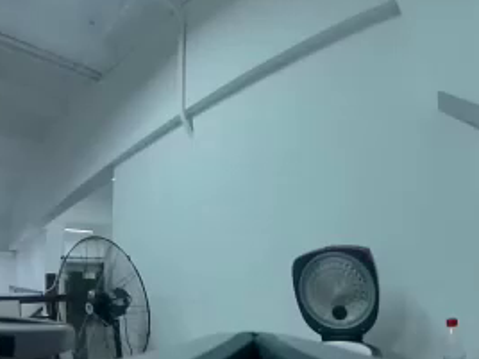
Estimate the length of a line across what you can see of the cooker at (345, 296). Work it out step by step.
True size ≈ 24.7 cm
Edges: (295, 296), (378, 296)
Size in pixels = 378 - 295 = 83 px
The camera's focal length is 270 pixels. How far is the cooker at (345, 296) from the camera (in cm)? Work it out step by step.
Distance = focal length × true size / size in pixels = 270 × 24.7 / 83 = 80.3 cm
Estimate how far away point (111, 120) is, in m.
2.194
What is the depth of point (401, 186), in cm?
85.5
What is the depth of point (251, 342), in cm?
10.2
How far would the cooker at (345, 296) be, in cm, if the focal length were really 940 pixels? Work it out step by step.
Distance = focal length × true size / size in pixels = 940 × 24.7 / 83 = 279.7 cm
